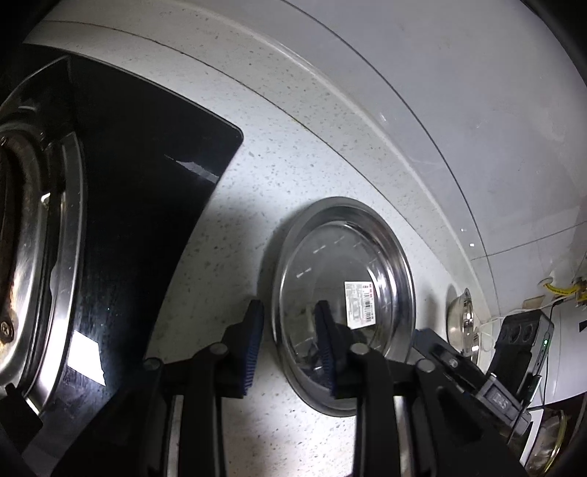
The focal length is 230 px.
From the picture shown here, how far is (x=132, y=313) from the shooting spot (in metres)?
0.085

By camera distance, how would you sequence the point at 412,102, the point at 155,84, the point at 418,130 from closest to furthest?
the point at 155,84
the point at 412,102
the point at 418,130

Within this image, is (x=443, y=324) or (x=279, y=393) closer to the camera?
(x=279, y=393)

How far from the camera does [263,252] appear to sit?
141 mm

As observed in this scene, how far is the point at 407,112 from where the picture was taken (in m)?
0.163

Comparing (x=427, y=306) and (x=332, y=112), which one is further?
(x=427, y=306)

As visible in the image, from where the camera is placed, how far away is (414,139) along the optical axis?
186 mm

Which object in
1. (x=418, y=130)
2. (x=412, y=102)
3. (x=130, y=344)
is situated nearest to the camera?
(x=130, y=344)

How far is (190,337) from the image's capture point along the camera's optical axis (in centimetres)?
10.2

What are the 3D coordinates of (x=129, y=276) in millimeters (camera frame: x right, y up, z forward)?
(-78, -14, 88)

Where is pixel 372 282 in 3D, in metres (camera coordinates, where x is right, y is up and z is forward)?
(0.076, -0.033, 0.198)

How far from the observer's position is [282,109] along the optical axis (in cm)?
18.4

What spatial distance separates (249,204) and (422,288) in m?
0.255

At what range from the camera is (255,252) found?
138 millimetres

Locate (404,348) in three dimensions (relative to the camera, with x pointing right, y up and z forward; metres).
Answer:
(0.112, -0.099, 0.184)

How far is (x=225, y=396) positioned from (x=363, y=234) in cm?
16.9

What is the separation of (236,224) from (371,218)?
120 millimetres

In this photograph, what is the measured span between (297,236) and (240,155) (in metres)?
0.070

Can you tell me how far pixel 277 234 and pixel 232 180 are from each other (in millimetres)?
47

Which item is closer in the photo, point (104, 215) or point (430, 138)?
point (104, 215)

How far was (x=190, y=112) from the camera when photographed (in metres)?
0.126

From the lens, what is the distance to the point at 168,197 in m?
0.108

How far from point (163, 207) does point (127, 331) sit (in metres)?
0.067
